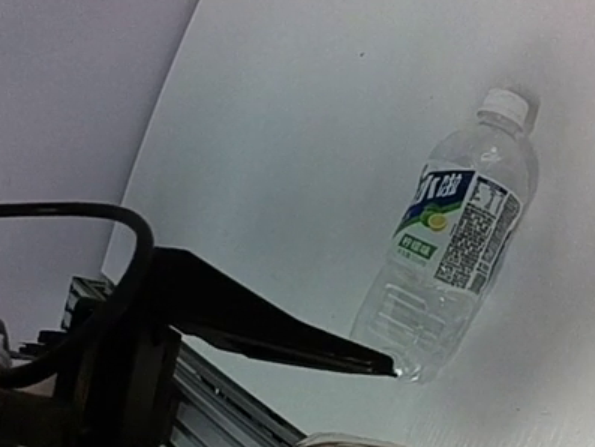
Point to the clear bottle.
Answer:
[459,245]

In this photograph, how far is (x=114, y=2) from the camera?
63.2 cm

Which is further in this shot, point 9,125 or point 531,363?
point 9,125

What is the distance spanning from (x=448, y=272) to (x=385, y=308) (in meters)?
0.05

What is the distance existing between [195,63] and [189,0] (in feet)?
0.44

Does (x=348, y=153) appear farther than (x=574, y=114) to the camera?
Yes

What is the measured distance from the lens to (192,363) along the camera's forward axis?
1.711ft

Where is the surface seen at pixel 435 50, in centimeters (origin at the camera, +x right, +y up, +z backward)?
(11.3, 14.7, -40.6)

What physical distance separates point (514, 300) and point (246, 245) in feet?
0.89

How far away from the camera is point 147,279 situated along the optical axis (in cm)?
15.5

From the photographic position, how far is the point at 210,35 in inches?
25.41

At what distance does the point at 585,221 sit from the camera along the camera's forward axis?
0.975ft

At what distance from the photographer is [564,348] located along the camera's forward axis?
0.29 metres

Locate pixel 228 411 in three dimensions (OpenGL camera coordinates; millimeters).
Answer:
(-68, -178, -466)

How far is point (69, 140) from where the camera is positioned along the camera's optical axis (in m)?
0.64

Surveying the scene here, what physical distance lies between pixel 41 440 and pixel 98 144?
65.2 cm

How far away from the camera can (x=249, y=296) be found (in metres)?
0.16

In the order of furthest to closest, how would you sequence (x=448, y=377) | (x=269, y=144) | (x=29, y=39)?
(x=29, y=39) → (x=269, y=144) → (x=448, y=377)
